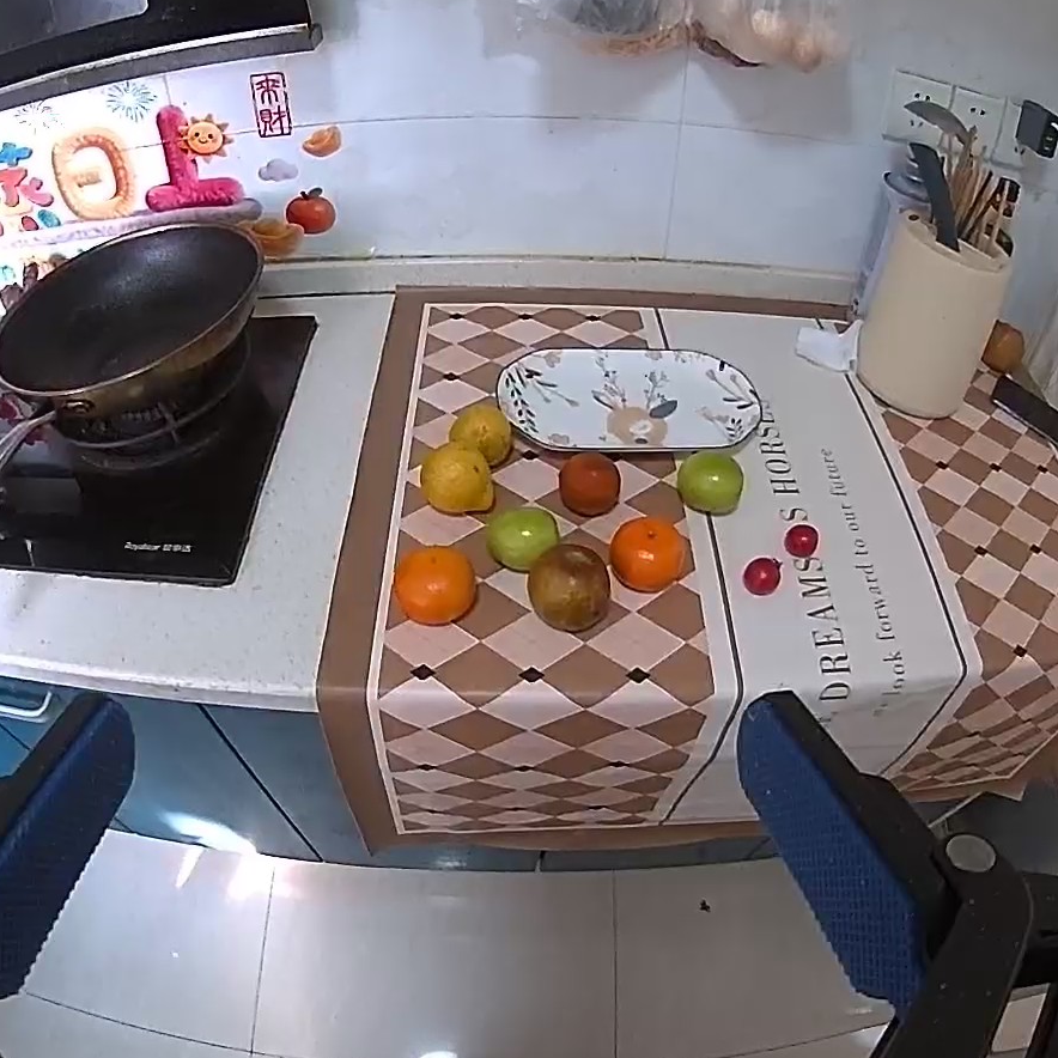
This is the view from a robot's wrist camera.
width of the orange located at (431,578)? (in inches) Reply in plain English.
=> The true width of the orange located at (431,578) is 2.5in.
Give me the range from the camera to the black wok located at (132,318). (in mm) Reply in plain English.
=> The black wok located at (132,318) sits 797mm from the camera.
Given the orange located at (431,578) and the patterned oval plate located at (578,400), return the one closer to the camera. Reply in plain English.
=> Comparing how far the orange located at (431,578) and the patterned oval plate located at (578,400) are from the camera, the nearer is the orange.
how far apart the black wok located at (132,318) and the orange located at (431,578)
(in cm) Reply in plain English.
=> From the black wok located at (132,318) to the orange located at (431,578) it is 49.5cm.
